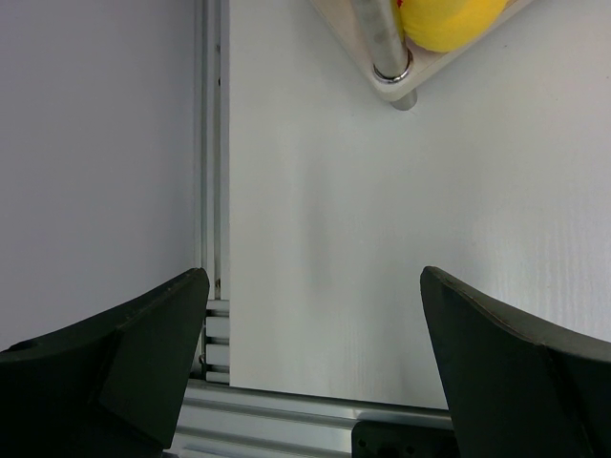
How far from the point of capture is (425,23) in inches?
8.70

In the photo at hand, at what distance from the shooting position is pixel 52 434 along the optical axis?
6.6 cm

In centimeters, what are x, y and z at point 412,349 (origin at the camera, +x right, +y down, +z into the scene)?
(8.8, 10.3, 31.8)

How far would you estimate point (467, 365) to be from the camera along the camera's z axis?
4.09 inches

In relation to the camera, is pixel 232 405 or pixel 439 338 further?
pixel 232 405

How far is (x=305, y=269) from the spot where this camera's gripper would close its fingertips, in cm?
21.0

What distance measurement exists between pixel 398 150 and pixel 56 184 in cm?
29.2

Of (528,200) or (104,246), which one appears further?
(104,246)

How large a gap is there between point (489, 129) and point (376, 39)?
0.139m

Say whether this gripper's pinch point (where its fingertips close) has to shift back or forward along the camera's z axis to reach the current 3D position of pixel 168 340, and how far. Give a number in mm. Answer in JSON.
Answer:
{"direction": "back", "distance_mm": 38}

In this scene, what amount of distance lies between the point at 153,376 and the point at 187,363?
0.027 metres

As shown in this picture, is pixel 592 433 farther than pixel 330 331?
No

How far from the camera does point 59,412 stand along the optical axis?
0.213ft

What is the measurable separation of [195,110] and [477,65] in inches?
12.57

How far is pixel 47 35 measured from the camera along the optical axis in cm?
30.2

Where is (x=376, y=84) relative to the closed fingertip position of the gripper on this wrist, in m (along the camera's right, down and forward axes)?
(0.049, -0.128, 0.130)

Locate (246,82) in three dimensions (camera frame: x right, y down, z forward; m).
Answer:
(-0.068, -0.158, 0.399)

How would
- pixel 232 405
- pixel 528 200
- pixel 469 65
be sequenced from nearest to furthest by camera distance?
pixel 528 200, pixel 469 65, pixel 232 405

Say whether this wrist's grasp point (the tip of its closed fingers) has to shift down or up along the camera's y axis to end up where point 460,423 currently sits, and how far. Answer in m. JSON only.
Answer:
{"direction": "down", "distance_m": 0.038}

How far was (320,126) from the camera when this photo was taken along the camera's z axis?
0.365 metres

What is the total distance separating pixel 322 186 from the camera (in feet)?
1.178

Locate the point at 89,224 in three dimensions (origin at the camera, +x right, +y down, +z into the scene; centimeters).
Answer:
(-19.7, -0.4, 33.0)

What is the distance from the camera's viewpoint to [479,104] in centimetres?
31.3

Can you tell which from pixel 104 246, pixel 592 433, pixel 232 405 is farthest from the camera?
pixel 232 405

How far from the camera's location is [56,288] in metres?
0.301

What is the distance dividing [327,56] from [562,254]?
273 millimetres

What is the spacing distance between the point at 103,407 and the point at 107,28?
39.3 centimetres
